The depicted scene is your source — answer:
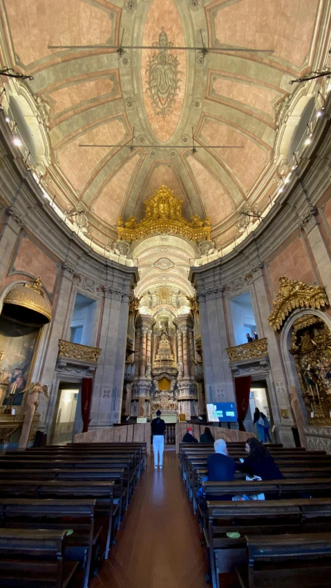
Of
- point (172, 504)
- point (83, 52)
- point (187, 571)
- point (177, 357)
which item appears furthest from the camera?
point (177, 357)

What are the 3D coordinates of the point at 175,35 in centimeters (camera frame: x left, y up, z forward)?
(-46, 1151, 1098)

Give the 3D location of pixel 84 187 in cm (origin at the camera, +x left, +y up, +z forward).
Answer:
(424, 560, 1295)

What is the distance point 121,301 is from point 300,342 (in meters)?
8.38

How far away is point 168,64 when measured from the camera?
11656 mm

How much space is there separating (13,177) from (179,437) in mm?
10553

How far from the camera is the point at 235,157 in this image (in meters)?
12.9

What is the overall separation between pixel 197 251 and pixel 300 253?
23.9 ft

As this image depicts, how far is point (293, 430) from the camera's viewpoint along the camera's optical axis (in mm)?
7688

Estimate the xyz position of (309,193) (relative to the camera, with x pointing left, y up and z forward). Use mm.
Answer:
(-4549, 3182, 7812)

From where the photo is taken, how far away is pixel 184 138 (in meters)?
13.8

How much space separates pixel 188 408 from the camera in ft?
69.6

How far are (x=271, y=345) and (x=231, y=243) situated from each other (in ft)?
20.8

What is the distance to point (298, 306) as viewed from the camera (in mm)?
7918

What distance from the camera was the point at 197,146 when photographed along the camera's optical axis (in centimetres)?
1234

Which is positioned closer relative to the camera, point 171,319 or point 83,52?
point 83,52

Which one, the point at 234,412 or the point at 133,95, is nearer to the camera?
the point at 234,412

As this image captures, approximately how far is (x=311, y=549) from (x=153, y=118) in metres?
16.1

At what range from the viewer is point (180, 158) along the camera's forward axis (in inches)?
577

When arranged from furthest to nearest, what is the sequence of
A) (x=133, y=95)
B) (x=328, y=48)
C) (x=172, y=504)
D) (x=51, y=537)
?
(x=133, y=95) > (x=328, y=48) > (x=172, y=504) > (x=51, y=537)

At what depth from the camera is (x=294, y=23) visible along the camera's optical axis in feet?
28.2

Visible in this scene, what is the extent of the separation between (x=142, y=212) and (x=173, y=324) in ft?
44.2

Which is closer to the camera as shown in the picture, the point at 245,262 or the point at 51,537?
the point at 51,537
